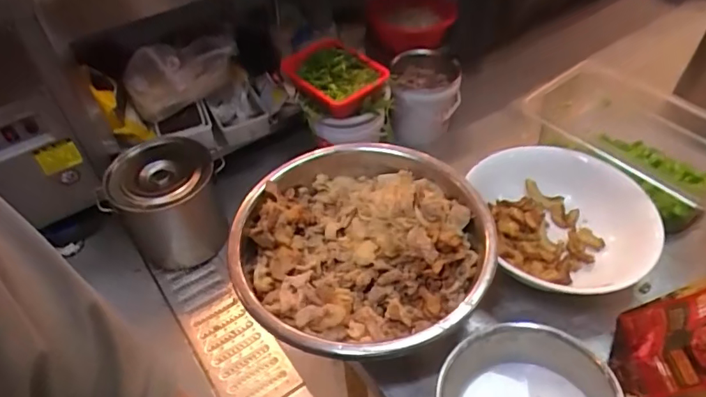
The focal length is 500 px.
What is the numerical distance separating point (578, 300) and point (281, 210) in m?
0.334

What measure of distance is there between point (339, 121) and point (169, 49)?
1.586 feet

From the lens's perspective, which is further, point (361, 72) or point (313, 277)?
point (361, 72)

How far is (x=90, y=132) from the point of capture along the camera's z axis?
4.157 ft

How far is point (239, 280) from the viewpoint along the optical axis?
47.7cm

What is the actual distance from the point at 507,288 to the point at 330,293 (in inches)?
8.07

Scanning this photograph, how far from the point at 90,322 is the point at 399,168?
0.394 metres

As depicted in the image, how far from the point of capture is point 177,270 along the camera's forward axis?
4.858 ft

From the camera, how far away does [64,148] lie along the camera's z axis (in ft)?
3.913

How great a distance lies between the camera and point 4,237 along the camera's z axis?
22.7cm

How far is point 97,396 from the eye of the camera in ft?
0.829

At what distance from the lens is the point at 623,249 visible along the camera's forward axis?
0.541m

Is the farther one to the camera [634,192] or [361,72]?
[361,72]

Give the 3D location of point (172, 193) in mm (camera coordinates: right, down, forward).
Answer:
(-485, -15, 1331)

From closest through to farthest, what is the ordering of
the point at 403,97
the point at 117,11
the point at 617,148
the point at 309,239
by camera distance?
1. the point at 309,239
2. the point at 617,148
3. the point at 117,11
4. the point at 403,97

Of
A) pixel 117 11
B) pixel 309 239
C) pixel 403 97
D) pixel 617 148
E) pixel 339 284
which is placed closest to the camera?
pixel 339 284

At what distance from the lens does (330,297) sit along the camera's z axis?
0.484m

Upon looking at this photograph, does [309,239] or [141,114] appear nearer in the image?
[309,239]

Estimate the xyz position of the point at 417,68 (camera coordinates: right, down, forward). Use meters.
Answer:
(0.188, -0.377, 1.440)

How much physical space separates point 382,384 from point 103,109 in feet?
3.583

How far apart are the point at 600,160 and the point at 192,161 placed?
1.069 meters

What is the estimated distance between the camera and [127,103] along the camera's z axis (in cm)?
138.2

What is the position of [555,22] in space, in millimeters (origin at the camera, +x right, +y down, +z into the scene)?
(623, -543, 1533)
